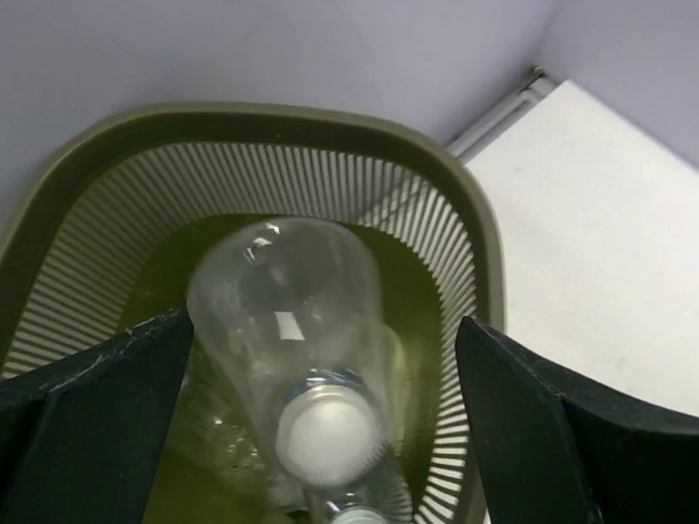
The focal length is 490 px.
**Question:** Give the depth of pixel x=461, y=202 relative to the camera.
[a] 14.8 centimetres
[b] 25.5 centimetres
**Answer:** b

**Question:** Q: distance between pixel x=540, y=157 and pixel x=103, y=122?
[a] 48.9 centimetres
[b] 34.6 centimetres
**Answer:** a

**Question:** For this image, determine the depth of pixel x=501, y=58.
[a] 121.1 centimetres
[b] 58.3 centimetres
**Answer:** b

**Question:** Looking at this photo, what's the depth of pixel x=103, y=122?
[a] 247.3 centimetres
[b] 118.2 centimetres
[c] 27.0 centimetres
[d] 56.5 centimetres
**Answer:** c

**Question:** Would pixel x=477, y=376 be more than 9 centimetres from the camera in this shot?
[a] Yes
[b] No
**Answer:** a

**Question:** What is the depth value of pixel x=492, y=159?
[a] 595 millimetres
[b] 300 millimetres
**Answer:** a

